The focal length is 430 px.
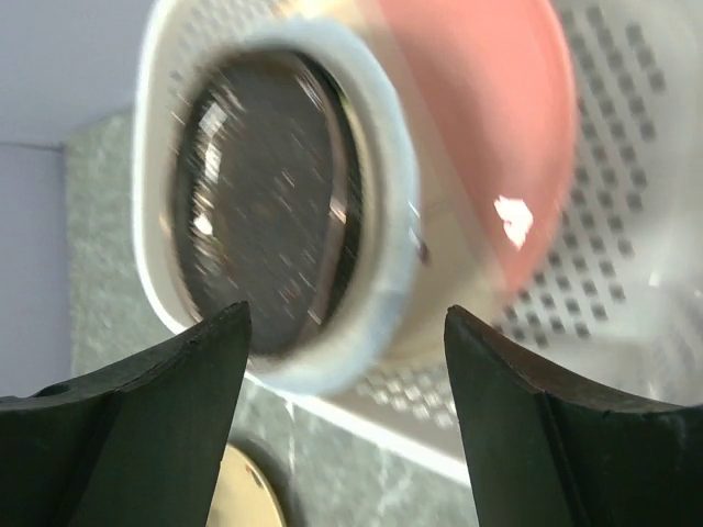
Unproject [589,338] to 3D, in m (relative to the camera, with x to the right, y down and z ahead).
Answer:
(0.112, 0.038, 0.209)

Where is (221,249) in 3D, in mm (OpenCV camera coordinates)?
(-72, -6, 225)

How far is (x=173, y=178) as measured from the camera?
0.794 feet

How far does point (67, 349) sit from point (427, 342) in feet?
2.277

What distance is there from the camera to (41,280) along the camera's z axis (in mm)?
666

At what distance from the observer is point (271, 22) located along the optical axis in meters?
0.195

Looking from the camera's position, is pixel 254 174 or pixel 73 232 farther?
pixel 73 232

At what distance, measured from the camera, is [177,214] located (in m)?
0.244

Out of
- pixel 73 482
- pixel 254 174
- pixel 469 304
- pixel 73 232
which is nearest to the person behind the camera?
pixel 73 482

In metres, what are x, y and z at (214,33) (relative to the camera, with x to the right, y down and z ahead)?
(-0.103, -0.162, 0.304)

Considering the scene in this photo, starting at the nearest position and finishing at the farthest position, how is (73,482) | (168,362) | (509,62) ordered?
(73,482), (168,362), (509,62)

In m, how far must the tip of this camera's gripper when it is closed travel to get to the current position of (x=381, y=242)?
0.033

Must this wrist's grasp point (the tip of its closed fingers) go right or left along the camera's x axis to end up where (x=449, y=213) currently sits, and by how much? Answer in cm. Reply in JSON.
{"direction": "right", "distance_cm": 4.4}

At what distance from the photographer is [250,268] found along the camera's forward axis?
210mm

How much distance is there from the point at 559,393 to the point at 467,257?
0.367ft

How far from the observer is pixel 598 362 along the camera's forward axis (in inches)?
8.15

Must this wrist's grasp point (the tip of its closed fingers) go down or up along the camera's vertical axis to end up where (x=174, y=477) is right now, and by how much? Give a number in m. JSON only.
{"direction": "down", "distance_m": 0.027}

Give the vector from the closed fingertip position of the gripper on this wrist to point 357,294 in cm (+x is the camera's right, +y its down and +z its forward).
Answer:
(0.4, -0.5, 2.3)

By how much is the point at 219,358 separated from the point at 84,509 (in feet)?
0.171

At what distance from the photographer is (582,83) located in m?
0.206

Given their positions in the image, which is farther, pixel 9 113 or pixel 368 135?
pixel 9 113

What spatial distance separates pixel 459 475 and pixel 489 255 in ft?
0.283

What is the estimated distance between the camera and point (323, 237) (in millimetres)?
174

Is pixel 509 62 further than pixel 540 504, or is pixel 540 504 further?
pixel 509 62

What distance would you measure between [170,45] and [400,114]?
0.228 m

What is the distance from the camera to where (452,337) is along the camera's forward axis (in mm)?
134

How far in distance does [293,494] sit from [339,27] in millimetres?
344
